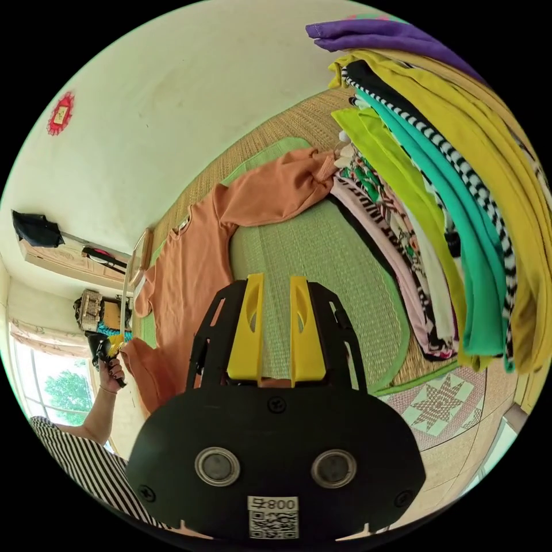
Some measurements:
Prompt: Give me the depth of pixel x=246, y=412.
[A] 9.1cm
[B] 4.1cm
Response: [B]

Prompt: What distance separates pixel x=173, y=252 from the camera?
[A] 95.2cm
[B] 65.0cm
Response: [B]

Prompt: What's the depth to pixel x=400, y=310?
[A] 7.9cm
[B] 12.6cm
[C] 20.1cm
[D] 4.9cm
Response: [C]

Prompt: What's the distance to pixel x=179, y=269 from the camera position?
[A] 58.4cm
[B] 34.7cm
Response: [A]

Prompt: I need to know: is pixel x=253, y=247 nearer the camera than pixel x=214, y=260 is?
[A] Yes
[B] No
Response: [A]

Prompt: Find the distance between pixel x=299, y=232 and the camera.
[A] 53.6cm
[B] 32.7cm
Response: [B]

